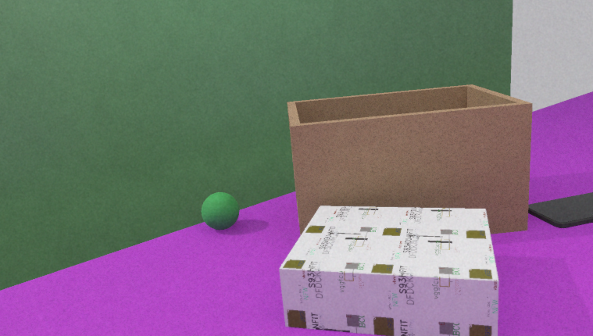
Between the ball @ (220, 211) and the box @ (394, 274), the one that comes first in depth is the box.
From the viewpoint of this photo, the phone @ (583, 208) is 28 in away.
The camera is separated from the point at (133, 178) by 42 in.
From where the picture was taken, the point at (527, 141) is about 25 in away.
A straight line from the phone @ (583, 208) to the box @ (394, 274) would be 16 in long.
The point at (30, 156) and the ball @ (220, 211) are 18 in apart.
